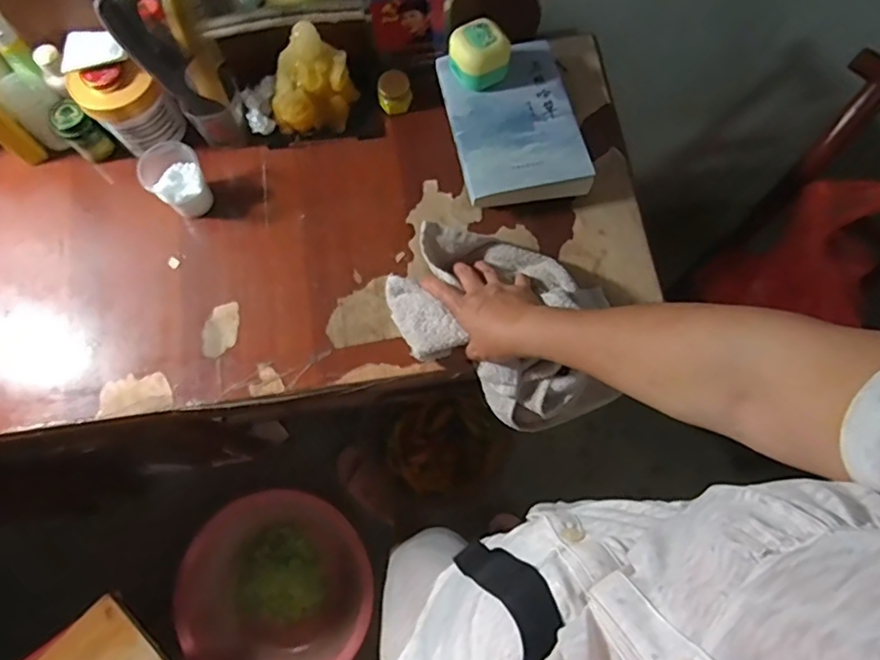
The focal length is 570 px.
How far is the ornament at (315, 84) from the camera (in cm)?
66.6
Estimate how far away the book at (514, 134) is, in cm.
68.3
